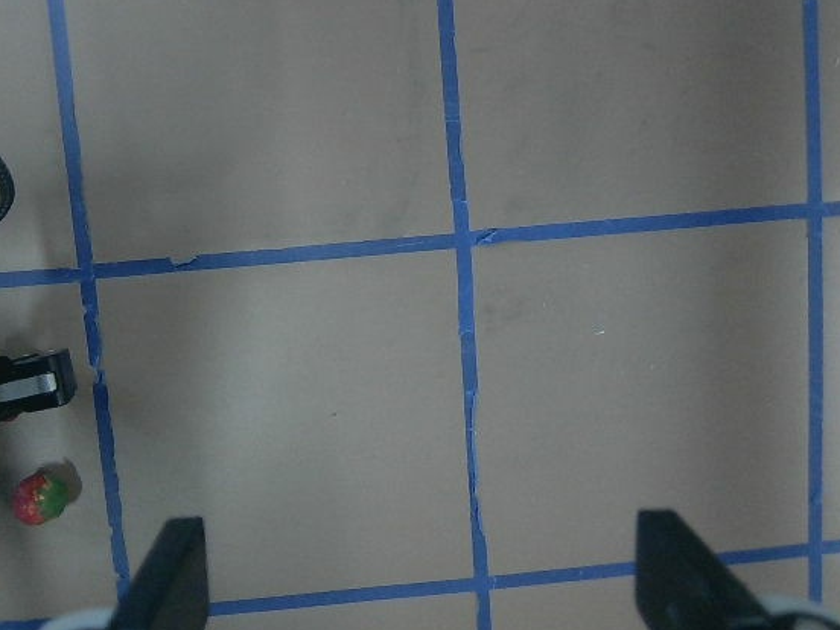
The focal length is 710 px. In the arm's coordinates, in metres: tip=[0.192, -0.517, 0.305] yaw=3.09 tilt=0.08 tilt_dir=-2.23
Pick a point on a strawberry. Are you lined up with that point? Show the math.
Strawberry: at (41, 498)
Where the gripper would land: (366, 345)
Error right in the picture ≈ -0.207 m
Error up in the picture ≈ -0.087 m
Picture right, in the arm's axes = (cos(yaw), sin(yaw)) = (cos(3.09), sin(3.09)) = (-0.999, 0.052)
Picture up, in the arm's axes = (-sin(yaw), cos(yaw)) = (-0.052, -0.999)
Move = error right × picture right + error up × picture up = -0.207 × (-0.999, 0.052) + (-0.087) × (-0.052, -0.999) = (0.211, 0.076) m
Target = tip + move = (0.192, -0.517) + (0.211, 0.076) = (0.403, -0.441) m
Length of the move = √(0.211² + 0.076²) = 0.224 m
Lined up (within 0.02 m)? 0.224 ≥ 0.02, so no
